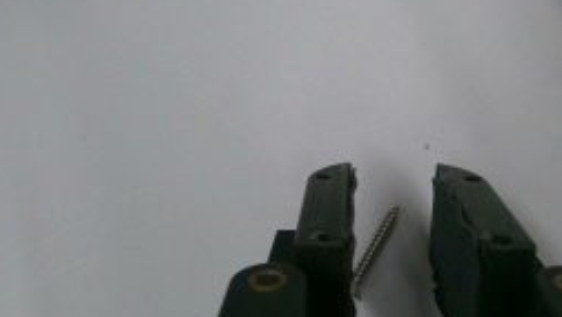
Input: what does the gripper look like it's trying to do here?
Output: it looks like it's about to pick up a small screw.
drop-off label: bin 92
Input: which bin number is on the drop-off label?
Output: the label says bin 92.
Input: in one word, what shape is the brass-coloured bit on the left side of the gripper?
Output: round
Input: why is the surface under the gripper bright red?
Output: it's whitish grey, not red
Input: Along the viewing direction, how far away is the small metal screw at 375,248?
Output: 117 mm.
